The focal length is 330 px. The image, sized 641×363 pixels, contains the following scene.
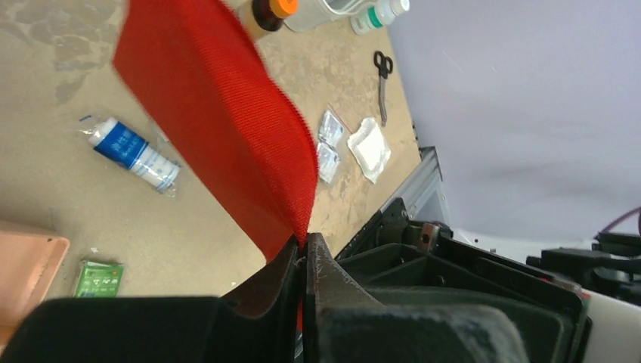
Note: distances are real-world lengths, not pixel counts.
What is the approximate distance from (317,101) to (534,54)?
1.332ft

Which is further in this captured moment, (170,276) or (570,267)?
(170,276)

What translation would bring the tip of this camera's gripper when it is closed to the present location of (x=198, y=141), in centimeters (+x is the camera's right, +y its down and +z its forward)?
(-5.4, -4.6, 1.0)

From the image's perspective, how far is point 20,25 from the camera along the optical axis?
0.273 metres

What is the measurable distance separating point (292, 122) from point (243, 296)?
0.087m

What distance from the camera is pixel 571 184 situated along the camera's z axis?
65.2cm

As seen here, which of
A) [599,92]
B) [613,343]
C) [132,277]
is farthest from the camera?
[599,92]

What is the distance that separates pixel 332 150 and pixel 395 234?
0.650 feet

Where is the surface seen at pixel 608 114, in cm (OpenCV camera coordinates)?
(49.0, -12.1, 55.6)

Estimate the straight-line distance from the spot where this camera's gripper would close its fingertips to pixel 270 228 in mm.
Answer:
19

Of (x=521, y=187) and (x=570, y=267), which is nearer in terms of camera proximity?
(x=570, y=267)

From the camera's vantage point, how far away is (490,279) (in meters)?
0.165

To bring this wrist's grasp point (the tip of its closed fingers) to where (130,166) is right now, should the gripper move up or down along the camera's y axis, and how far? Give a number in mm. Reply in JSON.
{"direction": "up", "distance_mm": 42}

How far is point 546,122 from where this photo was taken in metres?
0.622

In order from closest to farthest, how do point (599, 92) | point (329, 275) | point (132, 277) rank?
point (329, 275) → point (132, 277) → point (599, 92)

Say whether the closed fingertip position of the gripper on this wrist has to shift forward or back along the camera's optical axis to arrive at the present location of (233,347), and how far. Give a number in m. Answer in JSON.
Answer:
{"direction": "back", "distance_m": 0.104}

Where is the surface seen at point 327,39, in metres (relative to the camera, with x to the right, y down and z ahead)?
(0.004, -0.242, 0.541)

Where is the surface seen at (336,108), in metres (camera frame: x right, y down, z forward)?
(0.020, -0.131, 0.560)

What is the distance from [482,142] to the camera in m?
0.726

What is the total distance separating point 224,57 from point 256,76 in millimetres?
15

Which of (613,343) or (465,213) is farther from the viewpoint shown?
(465,213)

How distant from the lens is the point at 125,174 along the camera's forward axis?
1.083ft

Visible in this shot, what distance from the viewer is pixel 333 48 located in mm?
554

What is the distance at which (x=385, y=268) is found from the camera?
0.202m

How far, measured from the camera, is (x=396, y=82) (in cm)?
69.7

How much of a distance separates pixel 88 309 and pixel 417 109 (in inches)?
31.93

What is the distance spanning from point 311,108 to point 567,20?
1.457ft
